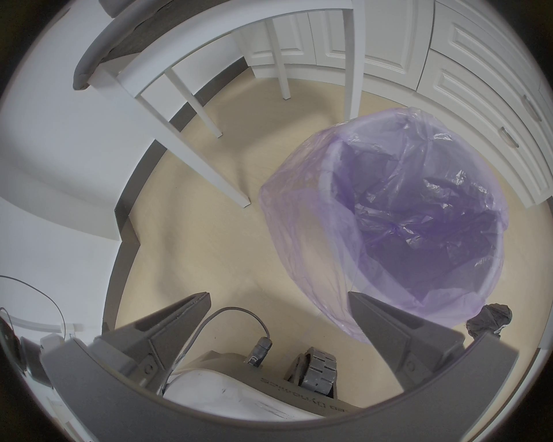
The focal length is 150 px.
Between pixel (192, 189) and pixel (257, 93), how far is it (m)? It comes to 0.550 metres.
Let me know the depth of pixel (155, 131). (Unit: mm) Close to 149 millimetres.
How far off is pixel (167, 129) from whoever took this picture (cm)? 15.6 centimetres.
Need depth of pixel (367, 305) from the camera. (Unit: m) 0.067 metres from the camera.
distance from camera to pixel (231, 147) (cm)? About 51.4 centimetres.
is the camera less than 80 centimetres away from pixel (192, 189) Yes.
